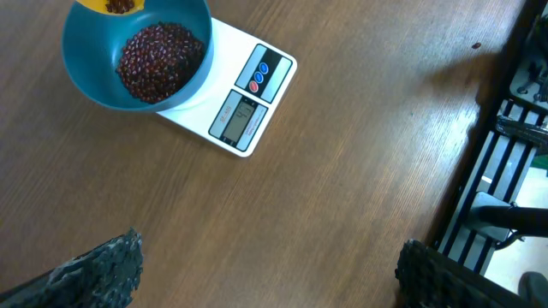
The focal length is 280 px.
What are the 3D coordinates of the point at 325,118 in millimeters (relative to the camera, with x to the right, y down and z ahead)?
(70, -49, 382)

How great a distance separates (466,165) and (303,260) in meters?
0.249

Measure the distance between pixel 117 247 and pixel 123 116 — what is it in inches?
14.33

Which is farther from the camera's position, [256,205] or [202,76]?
[256,205]

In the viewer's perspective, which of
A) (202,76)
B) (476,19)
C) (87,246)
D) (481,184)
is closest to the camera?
(202,76)

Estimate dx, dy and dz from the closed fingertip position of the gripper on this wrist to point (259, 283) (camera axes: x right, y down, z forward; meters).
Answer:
(-0.018, 0.131, 0.259)

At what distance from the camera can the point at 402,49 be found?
39.2cm

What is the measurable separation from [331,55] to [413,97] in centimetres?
12.7

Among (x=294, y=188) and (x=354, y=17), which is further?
(x=354, y=17)

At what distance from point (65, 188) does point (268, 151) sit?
287mm

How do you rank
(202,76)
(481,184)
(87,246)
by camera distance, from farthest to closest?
(87,246) → (481,184) → (202,76)

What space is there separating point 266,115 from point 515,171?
327 mm

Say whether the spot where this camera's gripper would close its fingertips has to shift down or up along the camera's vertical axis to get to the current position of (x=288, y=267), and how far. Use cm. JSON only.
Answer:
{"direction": "down", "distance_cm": 11.1}

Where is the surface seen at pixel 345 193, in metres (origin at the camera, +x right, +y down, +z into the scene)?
(0.093, 0.052, 0.366)

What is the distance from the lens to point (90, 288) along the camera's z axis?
7.0 centimetres

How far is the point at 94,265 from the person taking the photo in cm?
7.2

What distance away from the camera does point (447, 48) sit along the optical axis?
15.33 inches

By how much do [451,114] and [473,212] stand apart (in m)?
0.132

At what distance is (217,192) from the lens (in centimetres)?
37.3

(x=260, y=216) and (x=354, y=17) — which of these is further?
(x=354, y=17)

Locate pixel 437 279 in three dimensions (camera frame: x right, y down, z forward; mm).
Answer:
(46, 35, 78)

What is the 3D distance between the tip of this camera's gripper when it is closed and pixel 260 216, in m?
0.276

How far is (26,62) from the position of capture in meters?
0.413

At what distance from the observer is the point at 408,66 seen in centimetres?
38.8

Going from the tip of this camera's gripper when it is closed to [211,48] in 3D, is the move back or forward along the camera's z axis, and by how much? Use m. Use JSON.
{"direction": "forward", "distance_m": 0.203}

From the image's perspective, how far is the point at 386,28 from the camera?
1.302 ft

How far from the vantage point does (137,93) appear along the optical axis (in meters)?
0.353
